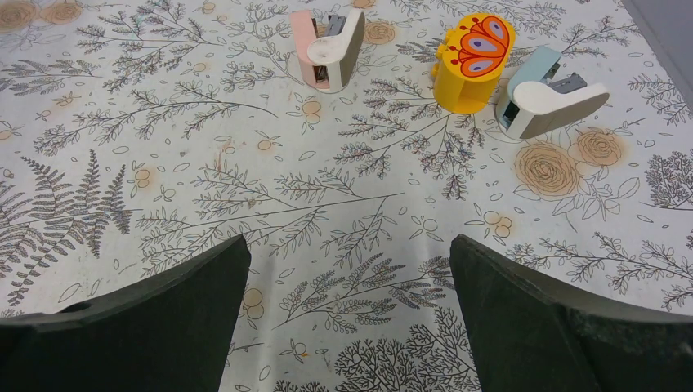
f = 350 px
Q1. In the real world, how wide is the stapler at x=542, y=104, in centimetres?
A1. 5.7 centimetres

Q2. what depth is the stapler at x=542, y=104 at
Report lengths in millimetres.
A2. 208 millimetres

